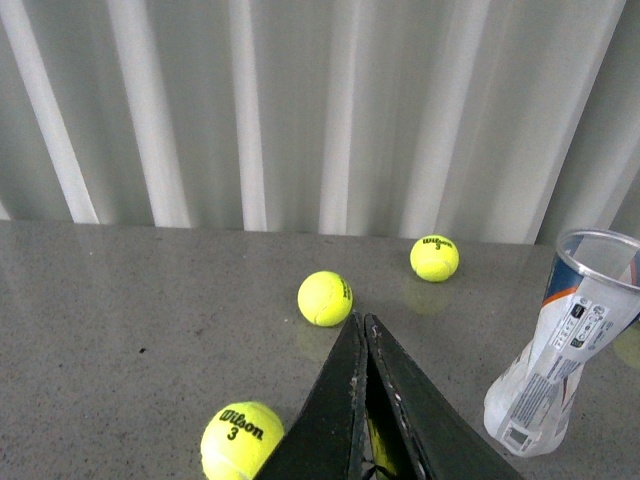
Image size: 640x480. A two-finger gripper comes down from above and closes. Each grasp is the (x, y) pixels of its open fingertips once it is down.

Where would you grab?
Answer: [[293, 299], [357, 303]]

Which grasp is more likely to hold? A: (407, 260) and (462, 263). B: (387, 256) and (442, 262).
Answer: A

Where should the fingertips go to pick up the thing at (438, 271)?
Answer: [[405, 259], [463, 264]]

